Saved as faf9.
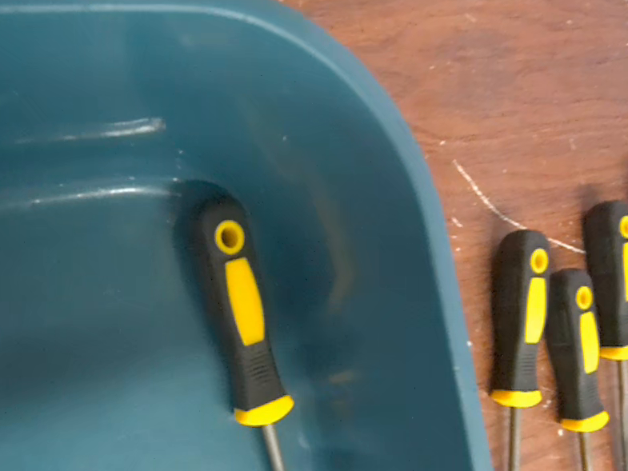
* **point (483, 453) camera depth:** 122 millimeters.
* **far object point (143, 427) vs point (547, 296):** Point (547, 296).
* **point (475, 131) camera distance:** 231 millimeters.
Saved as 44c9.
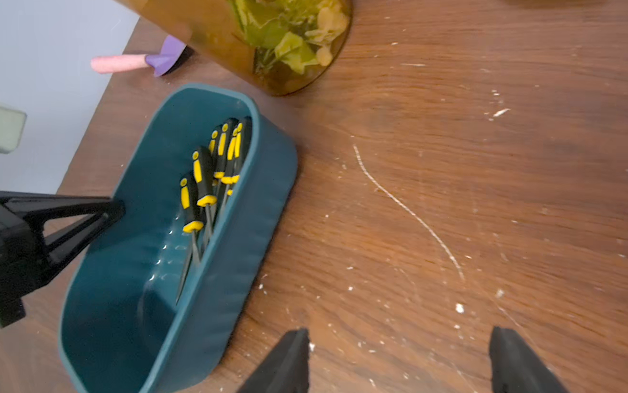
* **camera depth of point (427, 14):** 279 millimeters.
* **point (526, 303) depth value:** 180 millimeters.
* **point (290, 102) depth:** 355 millimeters.
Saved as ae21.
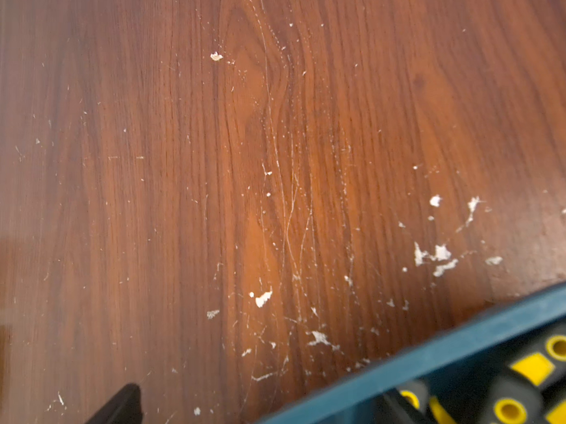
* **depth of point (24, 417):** 200 millimeters.
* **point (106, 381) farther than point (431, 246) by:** 41 millimeters.
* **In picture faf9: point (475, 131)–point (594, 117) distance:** 72 millimeters.
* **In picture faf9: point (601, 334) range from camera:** 247 millimeters.
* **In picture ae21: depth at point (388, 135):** 153 millimeters.
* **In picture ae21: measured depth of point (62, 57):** 261 millimeters.
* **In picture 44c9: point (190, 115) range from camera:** 381 millimeters.
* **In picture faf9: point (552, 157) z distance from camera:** 252 millimeters.
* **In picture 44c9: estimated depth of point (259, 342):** 295 millimeters.
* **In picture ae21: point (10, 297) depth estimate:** 230 millimeters.
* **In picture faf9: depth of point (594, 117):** 270 millimeters.
